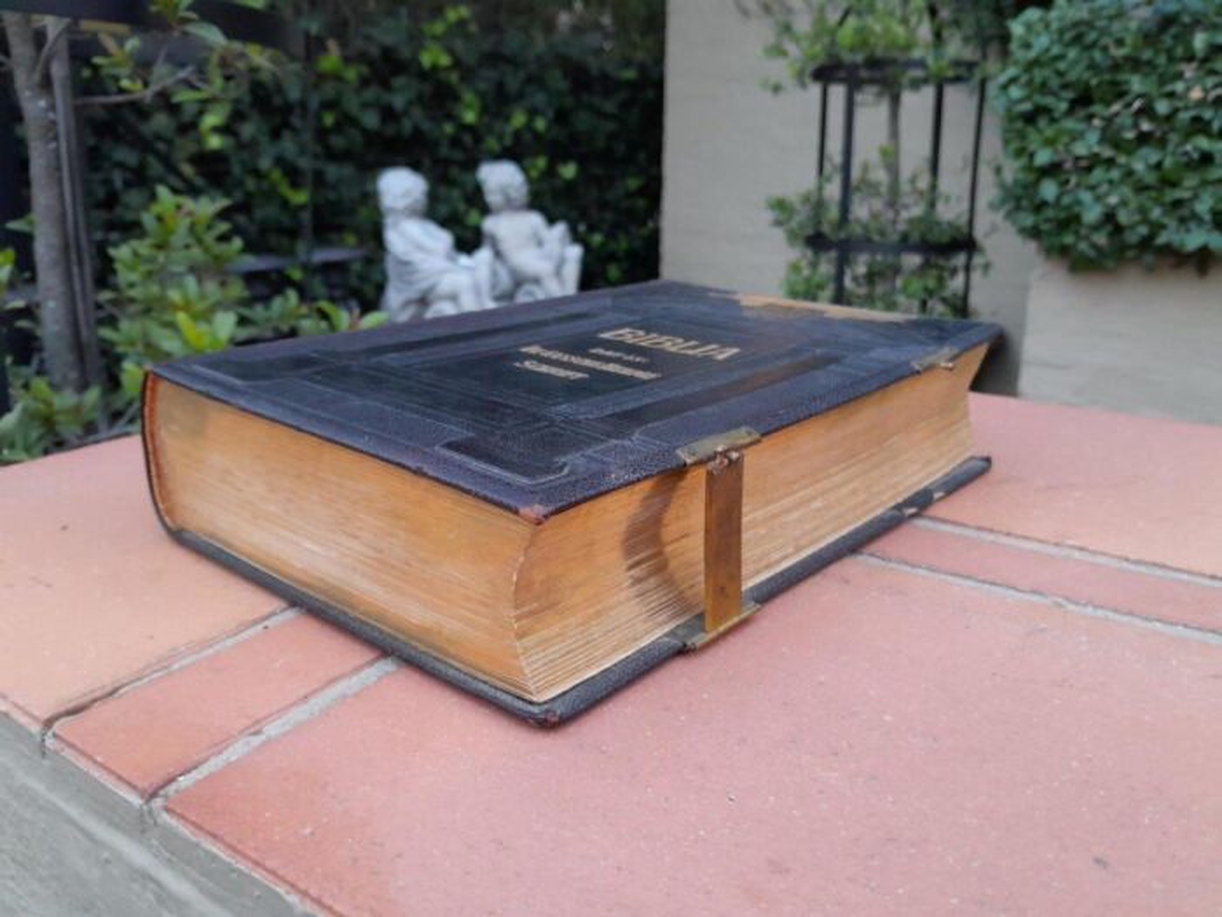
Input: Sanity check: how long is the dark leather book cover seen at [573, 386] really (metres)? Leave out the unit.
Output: 0.35
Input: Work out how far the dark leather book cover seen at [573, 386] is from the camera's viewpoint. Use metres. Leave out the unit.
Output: 0.72
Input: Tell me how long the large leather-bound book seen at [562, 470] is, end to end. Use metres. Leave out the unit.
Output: 0.33
